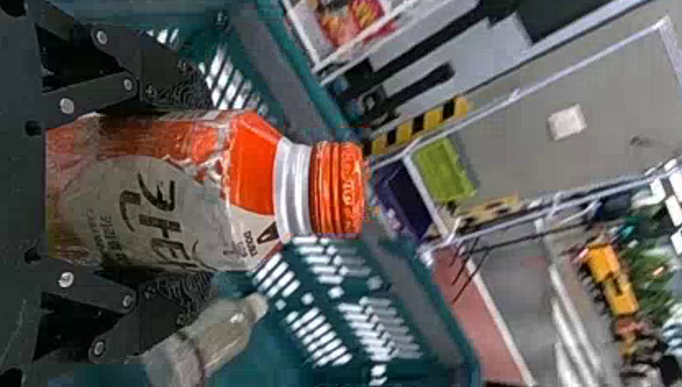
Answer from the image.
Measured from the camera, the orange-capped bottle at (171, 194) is 5.2 in away.
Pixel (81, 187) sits 5.7 in from the camera.
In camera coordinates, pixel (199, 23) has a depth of 11.3 in.
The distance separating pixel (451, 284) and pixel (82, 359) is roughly 106.0 in.
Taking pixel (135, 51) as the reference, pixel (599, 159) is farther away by 63.1 in.
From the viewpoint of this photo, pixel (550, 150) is 71.5 in away.
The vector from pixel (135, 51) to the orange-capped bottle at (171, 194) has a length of 2.1 in.
